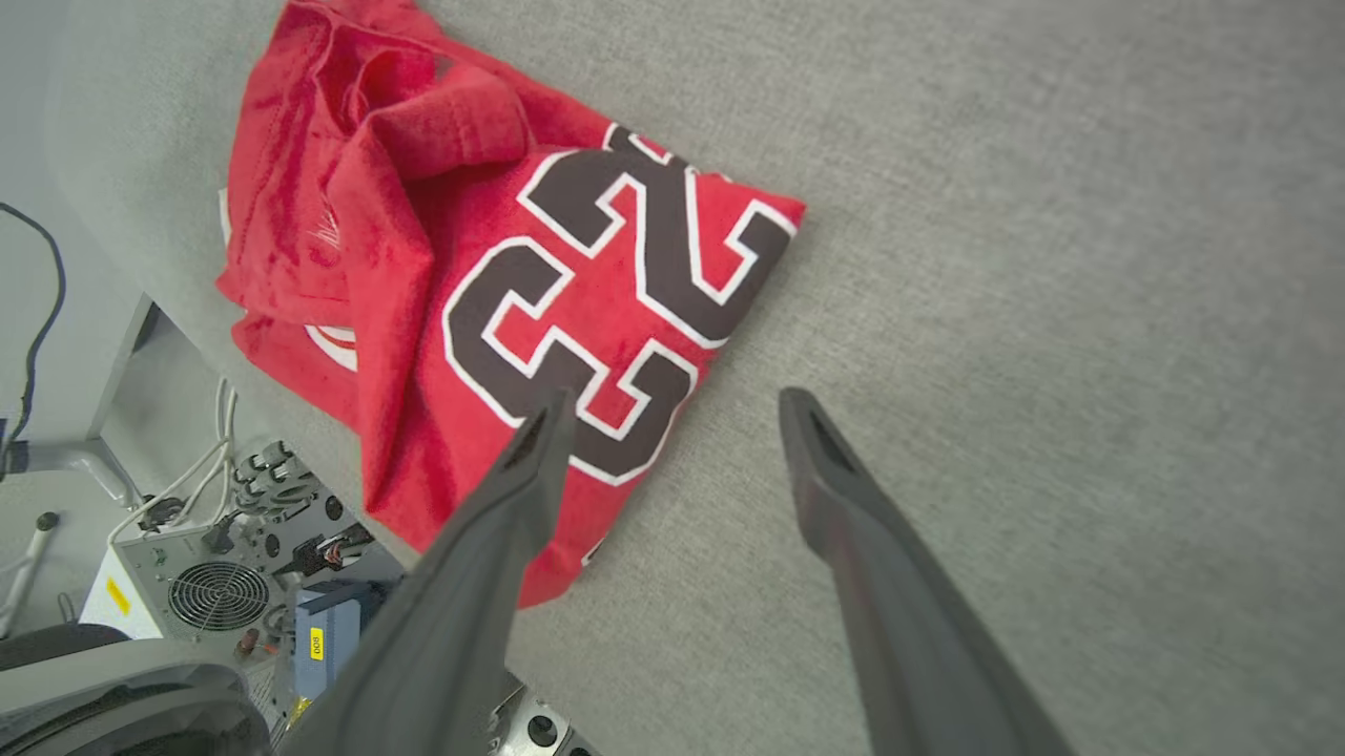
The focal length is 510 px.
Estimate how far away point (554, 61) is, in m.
0.188
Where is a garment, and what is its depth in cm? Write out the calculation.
Position in the image: (488, 255)
Edge pixels: (362, 467), (554, 91)
Size in pixels = √((554 - 362)² + (467 - 91)²) = 422 px
Physical size ≈ 13.6 cm
Depth = focal length · physical size / size in pixels = 510 · 13.6 / 422 = 16.4 cm
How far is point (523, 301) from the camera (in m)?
0.146
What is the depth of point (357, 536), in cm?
53.5
